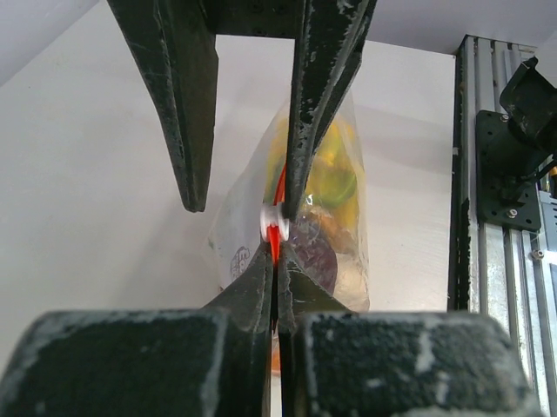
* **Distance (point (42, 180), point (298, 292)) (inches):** 19
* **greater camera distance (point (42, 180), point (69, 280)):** point (42, 180)
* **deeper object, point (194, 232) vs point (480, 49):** point (480, 49)
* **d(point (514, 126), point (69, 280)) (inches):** 21
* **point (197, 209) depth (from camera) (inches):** 5
